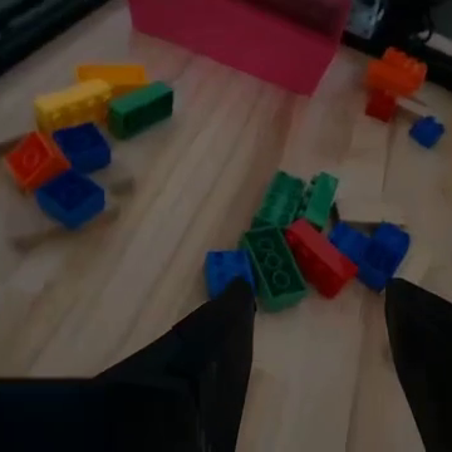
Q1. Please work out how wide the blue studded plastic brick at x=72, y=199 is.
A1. 3.8 cm

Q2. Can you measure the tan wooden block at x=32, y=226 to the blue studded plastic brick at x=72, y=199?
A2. 3.8 cm

